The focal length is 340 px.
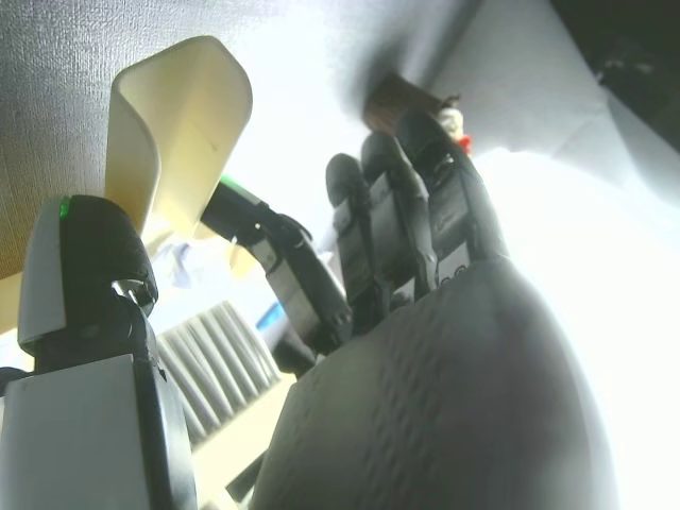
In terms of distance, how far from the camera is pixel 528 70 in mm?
265

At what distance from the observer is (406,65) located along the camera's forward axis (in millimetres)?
250

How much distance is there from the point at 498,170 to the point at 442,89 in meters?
0.09

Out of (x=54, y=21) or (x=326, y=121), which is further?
(x=326, y=121)

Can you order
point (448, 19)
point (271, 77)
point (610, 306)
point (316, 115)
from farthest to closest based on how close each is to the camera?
point (610, 306) → point (448, 19) → point (316, 115) → point (271, 77)

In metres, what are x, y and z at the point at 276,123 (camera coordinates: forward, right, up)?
(0.186, -0.045, 0.076)

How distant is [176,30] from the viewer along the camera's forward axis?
0.11 m

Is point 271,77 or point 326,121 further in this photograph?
point 326,121

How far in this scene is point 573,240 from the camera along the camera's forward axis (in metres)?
0.29

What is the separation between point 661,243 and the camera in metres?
0.26

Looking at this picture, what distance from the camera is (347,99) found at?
222 mm

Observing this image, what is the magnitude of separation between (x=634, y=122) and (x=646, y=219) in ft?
0.25

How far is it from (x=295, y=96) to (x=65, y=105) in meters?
0.11

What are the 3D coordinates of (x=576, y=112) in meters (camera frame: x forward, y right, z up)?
(0.254, 0.160, 0.113)

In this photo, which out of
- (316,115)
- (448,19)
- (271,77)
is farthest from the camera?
(448,19)

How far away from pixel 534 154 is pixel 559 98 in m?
0.04

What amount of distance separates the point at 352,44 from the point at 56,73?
0.14 metres

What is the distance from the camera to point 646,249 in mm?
263

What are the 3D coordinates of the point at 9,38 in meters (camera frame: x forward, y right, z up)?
(0.080, -0.086, 0.055)

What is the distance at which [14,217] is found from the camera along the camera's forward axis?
11.2 centimetres

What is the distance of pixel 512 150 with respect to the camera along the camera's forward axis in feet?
0.94

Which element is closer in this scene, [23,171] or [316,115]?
[23,171]

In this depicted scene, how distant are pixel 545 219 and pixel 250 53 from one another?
0.855ft
